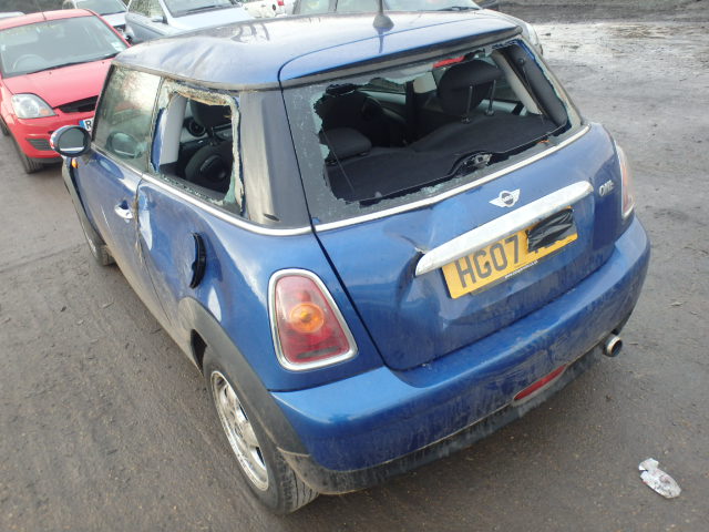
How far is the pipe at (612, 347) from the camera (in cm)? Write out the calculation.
Edge pixels: (613, 334), (613, 357)
Real span ≈ 8.6 cm
Span in the image = 357 - 334 = 23 px
Focal length ≈ 570 px
Distance from the camera = focal length · real span / span in the image = 570 · 8.6 / 23 = 213.1 cm
